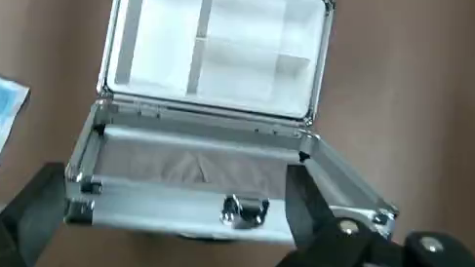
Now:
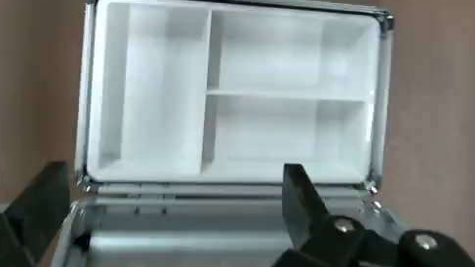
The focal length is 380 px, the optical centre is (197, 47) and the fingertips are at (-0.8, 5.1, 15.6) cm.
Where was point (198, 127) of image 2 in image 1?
[188, 63]
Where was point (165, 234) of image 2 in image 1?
[158, 131]
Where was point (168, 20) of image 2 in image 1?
out of view
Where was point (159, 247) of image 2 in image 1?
[154, 139]
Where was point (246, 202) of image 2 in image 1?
[217, 117]
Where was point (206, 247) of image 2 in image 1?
[187, 143]
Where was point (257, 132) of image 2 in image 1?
[231, 73]
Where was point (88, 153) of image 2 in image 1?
[108, 70]
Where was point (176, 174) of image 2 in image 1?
[169, 94]
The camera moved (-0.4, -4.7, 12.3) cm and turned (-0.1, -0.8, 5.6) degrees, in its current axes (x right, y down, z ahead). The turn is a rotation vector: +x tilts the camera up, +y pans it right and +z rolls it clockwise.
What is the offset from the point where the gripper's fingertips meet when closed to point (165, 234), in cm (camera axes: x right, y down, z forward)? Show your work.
Same point in image 1: (158, 131)
Lens distortion: small
Corrected for the turn = (158, 131) rotated by (0.1, 0.8, -5.6) degrees = (172, 133)
Disparity in y = 133 - 234 = -101 px
Pixels from centre = 133 - 47 = 86 px
Depth = (focal length * move down - pixels from centre * move ahead) / disparity = (380 * (-4.7) - 86 * 12.3) / (-101) = (-1786 - 1057.8) / (-101) = -2843.8 / (-101) = 28.2 cm
Right of the camera = (x - centre x) * depth / focal length = (165 - 197) * 28.2 / 380 = -2.4 cm
Down from the camera = (y - centre y) * depth / focal length = (234 - 47) * 28.2 / 380 = 13.9 cm
From the fingertips = (right, down, depth) - fingertips = (-2.4, 13.9, 28.2) - (-0.8, 5.1, 15.6) = (-1.6, 8.8, 12.6) cm
Between the fingers? no
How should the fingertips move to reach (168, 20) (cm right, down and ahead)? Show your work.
Same point in image 1: out of view, so can't triangulate
Estimated depth ~ 31.7 cm
Right of the camera = (x - centre x) * depth / focal length = (168 - 197) * 31.7 / 380 = -2.4 cm
Down from the camera = (y - centre y) * depth / focal length = (20 - 47) * 31.7 / 380 = -2.3 cm
From the fingertips = (right, down, depth) - fingertips = (-2.4, -2.3, 31.7) - (-0.8, 5.1, 15.6) = (-1.6, -7.4, 16.1) cm
Between the fingers? no
